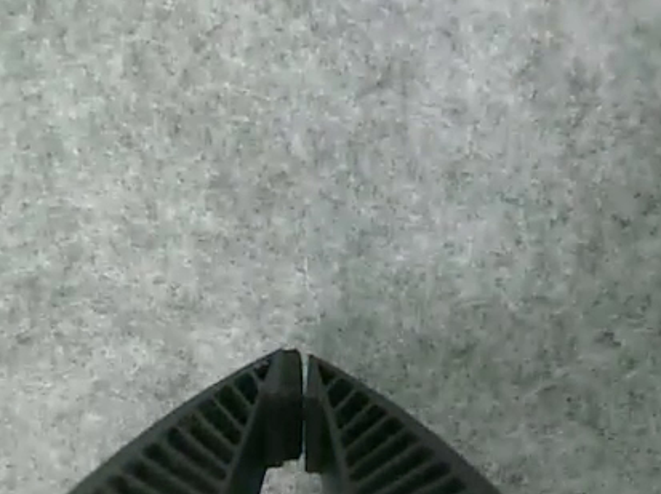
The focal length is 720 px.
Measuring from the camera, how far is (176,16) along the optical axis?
0.470ft

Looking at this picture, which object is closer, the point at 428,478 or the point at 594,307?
the point at 428,478

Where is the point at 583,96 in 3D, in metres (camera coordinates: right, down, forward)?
(0.048, -0.029, 0.136)

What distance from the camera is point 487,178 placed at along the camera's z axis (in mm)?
135

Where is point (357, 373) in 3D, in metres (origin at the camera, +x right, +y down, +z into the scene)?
(0.005, 0.023, 0.132)

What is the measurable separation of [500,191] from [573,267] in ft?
0.065

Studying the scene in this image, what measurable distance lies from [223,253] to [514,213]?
55 mm

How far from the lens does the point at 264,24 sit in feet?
0.464

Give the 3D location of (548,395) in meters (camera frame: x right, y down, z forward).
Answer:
(0.040, 0.027, 0.130)

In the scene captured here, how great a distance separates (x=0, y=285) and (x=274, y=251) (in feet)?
0.172

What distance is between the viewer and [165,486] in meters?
0.095

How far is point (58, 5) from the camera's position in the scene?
0.145 m

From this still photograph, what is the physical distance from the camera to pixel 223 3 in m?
0.143

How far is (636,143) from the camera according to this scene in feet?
0.442

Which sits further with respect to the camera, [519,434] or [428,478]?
[519,434]

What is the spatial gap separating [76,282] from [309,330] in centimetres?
4.5

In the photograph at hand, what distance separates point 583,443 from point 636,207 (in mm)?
45

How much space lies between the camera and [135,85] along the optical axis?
142 mm

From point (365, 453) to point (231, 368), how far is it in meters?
0.038

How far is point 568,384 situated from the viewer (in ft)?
0.427

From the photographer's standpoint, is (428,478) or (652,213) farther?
(652,213)
